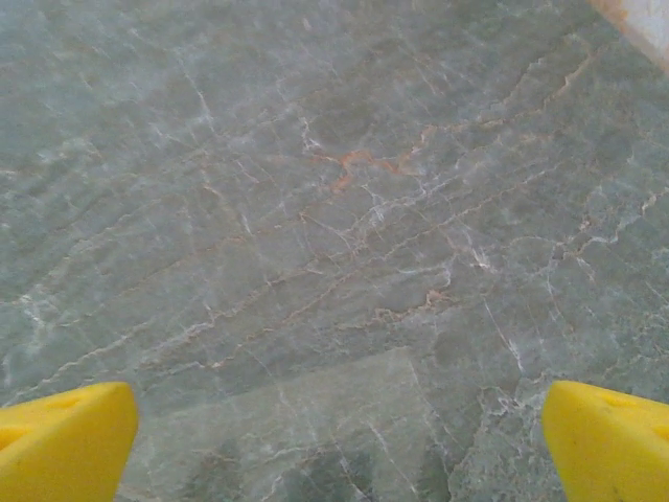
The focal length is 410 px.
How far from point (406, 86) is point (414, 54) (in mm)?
30

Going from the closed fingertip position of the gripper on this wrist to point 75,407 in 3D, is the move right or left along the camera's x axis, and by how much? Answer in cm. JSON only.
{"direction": "left", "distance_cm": 5.0}

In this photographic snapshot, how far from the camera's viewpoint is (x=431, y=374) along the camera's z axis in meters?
0.154

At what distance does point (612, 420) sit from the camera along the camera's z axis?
0.072m

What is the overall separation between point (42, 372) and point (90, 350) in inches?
0.69

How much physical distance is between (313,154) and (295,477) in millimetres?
144

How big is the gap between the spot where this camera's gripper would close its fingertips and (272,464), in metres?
0.063

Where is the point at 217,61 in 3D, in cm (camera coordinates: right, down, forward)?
(-7.3, -11.2, 24.4)

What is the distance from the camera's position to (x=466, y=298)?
17.0cm

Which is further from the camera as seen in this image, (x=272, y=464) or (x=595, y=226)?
(x=595, y=226)

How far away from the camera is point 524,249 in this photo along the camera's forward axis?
182 mm

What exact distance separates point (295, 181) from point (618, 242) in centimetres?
15.3

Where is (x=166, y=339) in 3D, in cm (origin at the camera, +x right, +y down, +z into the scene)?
(-6.7, 3.6, 15.9)

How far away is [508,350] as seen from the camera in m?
0.159

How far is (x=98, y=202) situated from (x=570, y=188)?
0.746 feet

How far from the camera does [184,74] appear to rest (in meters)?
0.237

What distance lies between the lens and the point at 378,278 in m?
0.174

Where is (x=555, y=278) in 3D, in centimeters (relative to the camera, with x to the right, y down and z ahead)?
(9.4, 1.3, 17.5)

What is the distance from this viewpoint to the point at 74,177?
0.198 metres

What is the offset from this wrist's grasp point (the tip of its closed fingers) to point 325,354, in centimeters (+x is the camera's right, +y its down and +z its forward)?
(-0.5, 0.6, 6.4)

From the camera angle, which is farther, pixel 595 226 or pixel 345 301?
pixel 595 226

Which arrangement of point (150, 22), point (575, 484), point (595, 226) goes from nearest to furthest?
point (575, 484), point (595, 226), point (150, 22)

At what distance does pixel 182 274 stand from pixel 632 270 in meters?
0.196

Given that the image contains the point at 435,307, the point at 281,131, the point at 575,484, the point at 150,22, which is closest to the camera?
the point at 575,484

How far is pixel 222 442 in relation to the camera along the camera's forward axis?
0.141 meters

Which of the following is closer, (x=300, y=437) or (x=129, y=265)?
(x=300, y=437)

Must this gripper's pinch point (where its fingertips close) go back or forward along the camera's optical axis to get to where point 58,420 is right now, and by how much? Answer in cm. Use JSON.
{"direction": "back", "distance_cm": 2.2}
